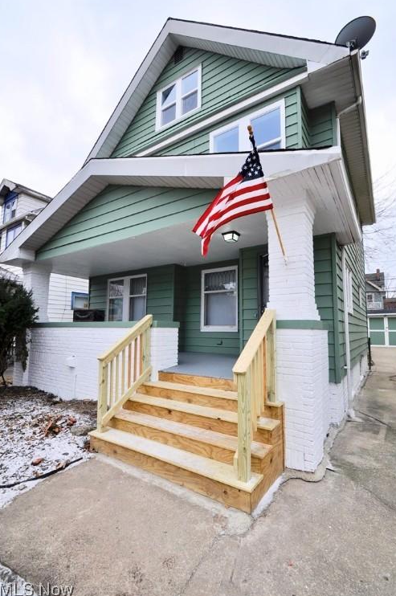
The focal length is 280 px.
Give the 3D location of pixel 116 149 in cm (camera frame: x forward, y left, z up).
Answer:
(769, 220, 402)

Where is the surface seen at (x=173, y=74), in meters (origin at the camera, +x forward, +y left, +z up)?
(6.69, 0.57, 5.27)

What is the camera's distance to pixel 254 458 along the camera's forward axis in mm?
2488

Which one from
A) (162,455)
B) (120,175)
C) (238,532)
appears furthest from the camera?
(120,175)

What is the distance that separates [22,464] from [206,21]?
8372 mm

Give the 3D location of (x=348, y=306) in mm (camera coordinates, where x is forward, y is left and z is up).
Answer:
(5757, -3063, -176)

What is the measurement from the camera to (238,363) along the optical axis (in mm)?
2435

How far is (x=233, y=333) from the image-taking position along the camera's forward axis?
5930mm

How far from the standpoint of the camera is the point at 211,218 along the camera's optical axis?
306 cm

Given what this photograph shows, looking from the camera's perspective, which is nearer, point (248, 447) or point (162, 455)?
point (248, 447)

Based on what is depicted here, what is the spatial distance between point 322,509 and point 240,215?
2.69 meters

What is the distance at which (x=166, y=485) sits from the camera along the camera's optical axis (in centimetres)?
264

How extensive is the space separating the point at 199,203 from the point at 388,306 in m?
32.3

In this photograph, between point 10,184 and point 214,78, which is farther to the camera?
point 10,184

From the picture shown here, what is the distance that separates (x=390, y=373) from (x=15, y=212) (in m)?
17.4

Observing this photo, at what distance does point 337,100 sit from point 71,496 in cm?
627

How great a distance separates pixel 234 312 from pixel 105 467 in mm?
3783

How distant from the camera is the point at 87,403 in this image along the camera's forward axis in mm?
5156

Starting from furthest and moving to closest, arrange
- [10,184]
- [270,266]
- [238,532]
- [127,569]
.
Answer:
[10,184]
[270,266]
[238,532]
[127,569]

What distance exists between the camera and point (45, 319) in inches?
279

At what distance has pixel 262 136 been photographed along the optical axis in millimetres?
4860

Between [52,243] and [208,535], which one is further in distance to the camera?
[52,243]

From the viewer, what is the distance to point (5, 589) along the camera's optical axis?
5.20 feet
